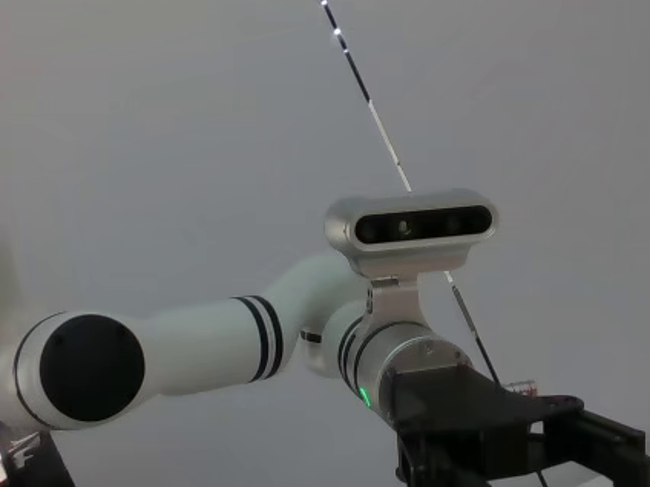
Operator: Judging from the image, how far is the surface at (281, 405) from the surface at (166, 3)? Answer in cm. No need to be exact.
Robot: I get 39 centimeters.
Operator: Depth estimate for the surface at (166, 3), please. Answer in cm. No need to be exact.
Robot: Depth: 87 centimeters.
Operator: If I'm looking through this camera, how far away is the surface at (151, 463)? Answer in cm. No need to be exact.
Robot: Looks like 89 centimeters.
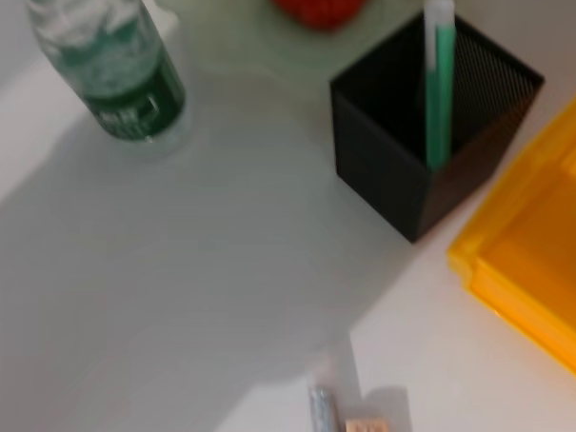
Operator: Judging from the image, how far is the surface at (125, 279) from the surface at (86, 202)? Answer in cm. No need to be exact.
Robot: I get 6 centimeters.
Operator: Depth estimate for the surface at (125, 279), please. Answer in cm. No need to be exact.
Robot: Depth: 37 centimeters.
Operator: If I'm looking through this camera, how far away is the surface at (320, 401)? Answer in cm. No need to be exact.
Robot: Looks like 32 centimeters.
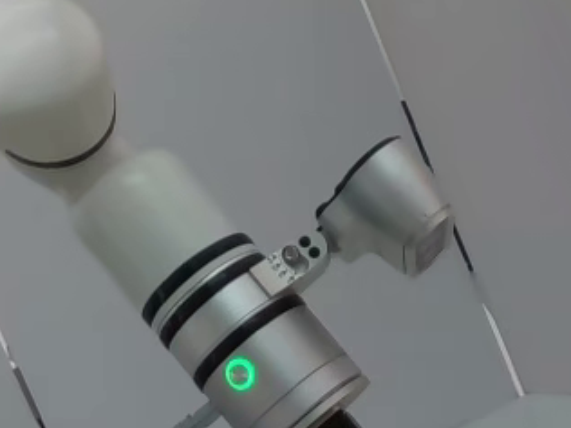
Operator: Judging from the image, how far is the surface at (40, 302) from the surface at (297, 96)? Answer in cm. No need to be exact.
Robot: I get 28 centimeters.
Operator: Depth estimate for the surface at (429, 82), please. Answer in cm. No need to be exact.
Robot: Depth: 96 centimeters.
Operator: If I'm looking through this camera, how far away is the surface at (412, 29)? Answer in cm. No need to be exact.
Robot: Looks like 95 centimeters.
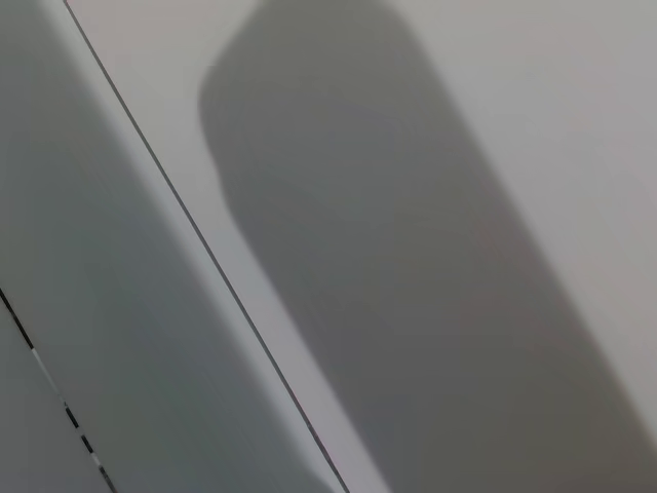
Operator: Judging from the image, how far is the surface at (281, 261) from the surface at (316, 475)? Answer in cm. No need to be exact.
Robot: I get 20 centimeters.
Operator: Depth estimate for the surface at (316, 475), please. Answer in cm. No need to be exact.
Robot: Depth: 54 centimeters.
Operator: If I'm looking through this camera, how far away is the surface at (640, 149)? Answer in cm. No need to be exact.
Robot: Looks like 29 centimeters.
